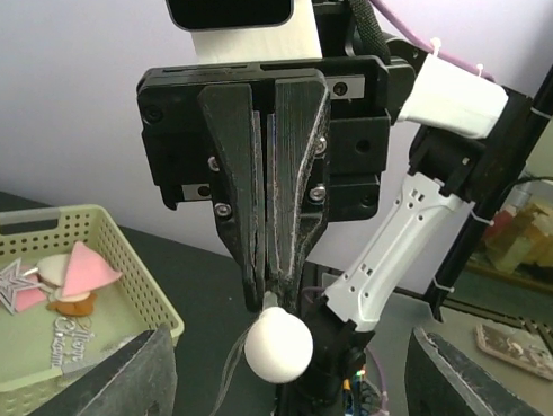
Question: Tell me the distance from the viewpoint to the surface at [428, 253]. Give it in millimeters. A rough figure will do. Return JSON.
Answer: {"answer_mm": 844}

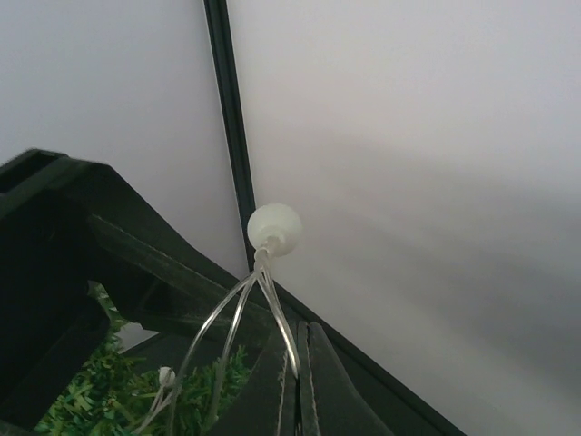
Question: Tell me the distance from the viewpoint to the surface at [451, 320]. Give it in millimeters. A rough figure will do. Return JSON.
Answer: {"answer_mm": 459}

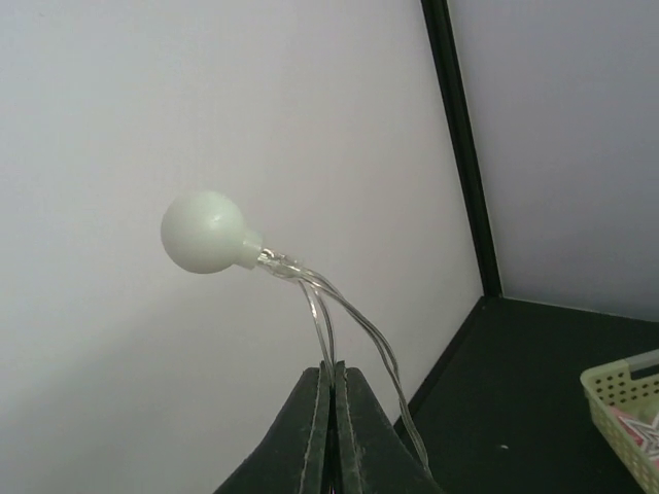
Question: Tell me the distance from the viewpoint to the surface at [228, 470]. Give it in millimeters. A rough figure will do. Return JSON.
Answer: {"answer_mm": 443}

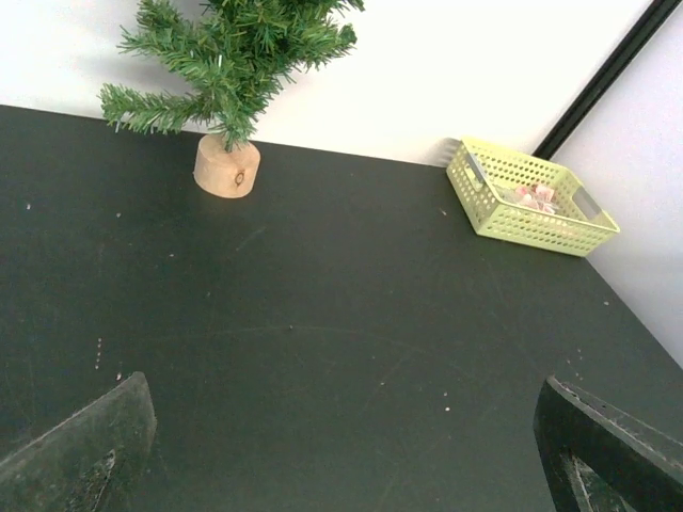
Question: Tell me the distance from the viewpoint to the surface at [407, 107]. Give it in millimeters. A rough figure will do. Return JSON.
Answer: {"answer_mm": 767}

